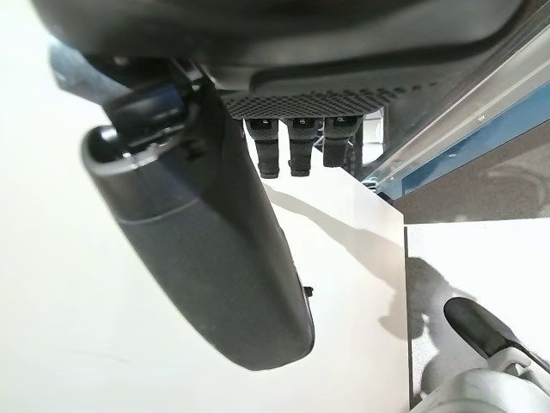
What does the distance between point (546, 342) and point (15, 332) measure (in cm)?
69.4

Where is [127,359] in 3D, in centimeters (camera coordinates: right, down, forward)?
(-8.3, 8.3, 14.7)

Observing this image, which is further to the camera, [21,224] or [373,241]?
[373,241]

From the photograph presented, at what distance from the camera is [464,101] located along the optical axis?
0.26m

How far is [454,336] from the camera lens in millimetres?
521

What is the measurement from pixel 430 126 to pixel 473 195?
1.194ft

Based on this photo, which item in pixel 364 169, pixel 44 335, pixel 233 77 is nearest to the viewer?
pixel 233 77

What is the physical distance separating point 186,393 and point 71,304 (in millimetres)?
93

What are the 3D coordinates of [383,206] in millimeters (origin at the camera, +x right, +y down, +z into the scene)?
(239, -13, 570)

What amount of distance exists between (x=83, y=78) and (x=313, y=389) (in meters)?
0.32

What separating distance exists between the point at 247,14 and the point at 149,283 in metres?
0.16

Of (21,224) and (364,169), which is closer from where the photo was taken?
(21,224)

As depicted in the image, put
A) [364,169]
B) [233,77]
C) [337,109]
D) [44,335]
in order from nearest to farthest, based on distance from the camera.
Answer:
[233,77]
[337,109]
[44,335]
[364,169]

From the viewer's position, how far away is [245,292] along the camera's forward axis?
0.221ft

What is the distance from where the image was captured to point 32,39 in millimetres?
135

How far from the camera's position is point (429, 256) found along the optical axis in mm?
580

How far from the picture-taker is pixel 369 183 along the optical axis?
0.47 meters

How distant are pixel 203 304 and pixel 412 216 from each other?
65.0 centimetres

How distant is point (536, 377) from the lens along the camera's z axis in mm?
267

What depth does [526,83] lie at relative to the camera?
22.0 centimetres

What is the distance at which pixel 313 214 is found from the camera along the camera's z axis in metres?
0.34

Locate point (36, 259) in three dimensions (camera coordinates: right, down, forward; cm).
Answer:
(-11.4, 2.2, 12.3)

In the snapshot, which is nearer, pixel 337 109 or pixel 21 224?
pixel 337 109
